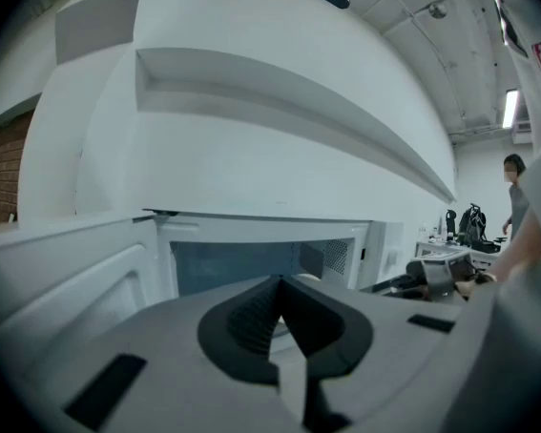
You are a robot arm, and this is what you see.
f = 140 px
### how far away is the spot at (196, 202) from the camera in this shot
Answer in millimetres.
447

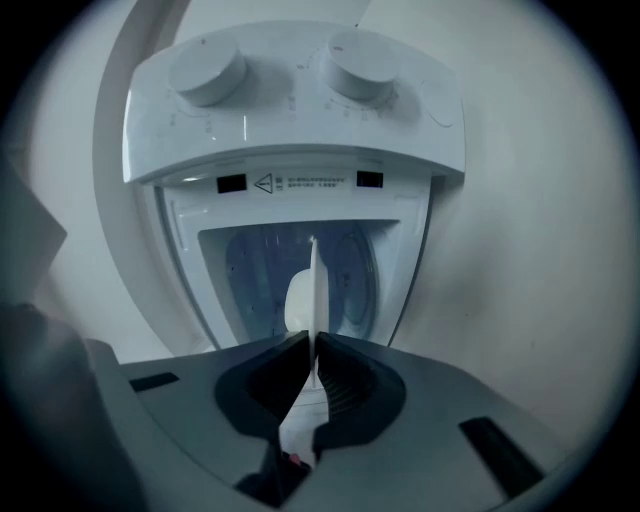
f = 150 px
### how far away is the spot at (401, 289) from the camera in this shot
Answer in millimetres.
169

